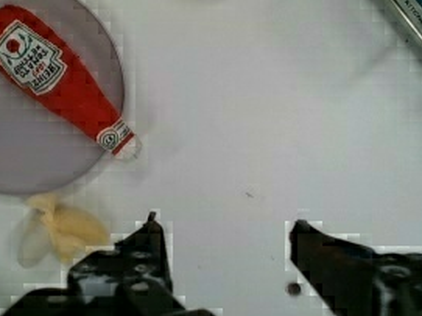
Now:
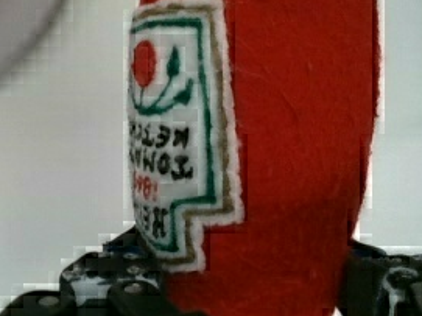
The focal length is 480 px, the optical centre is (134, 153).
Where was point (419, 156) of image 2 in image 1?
[211, 83]
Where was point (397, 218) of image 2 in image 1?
[213, 120]
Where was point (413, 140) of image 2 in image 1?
[205, 76]
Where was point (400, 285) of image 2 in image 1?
on the gripper
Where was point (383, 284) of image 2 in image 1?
on the gripper
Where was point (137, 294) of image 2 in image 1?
on the gripper
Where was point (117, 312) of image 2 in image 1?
on the gripper
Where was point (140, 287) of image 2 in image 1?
on the gripper
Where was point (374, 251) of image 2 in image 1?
on the gripper
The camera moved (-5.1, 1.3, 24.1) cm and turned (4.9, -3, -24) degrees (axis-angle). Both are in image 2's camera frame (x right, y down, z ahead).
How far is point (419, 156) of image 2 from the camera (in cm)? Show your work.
Same point in image 1: (211, 83)
Lens distortion: small
Without the rotation = (211, 83) rotated by (-4.9, 3, 24) degrees = (249, 165)
Shift in x = 249 - 419 = -170 px
Pixels from centre = 249 - 134 = 115 px
Depth = (focal length * move right - pixels from centre * move ahead) / shift = (480 * (-5.1) - 115 * 24.1) / (-170) = (-2448 - 2771.5) / (-170) = -5219.5 / (-170) = 30.7 cm
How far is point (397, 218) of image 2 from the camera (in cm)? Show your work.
Same point in image 1: (213, 120)
Lens distortion: small
Without the rotation = (213, 120) rotated by (-4.9, 3, 24) degrees = (237, 200)
Shift in x = 237 - 397 = -160 px
Pixels from centre = 237 - 134 = 103 px
Depth = (focal length * move right - pixels from centre * move ahead) / shift = (480 * (-5.1) - 103 * 24.1) / (-160) = (-2448 - 2482.3) / (-160) = -4930.3 / (-160) = 30.8 cm
